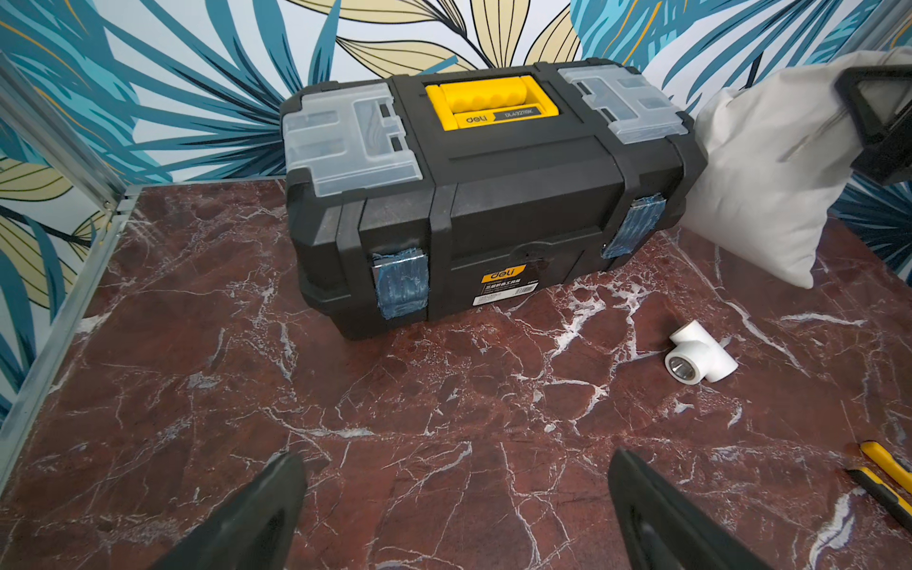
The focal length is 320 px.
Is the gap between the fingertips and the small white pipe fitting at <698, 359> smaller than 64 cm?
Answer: yes
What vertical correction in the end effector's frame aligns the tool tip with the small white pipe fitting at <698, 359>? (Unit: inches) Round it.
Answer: down: 6
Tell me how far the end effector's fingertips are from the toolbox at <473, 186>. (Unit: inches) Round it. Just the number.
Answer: 8
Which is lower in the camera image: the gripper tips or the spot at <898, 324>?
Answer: the gripper tips
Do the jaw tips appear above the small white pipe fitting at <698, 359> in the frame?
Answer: no
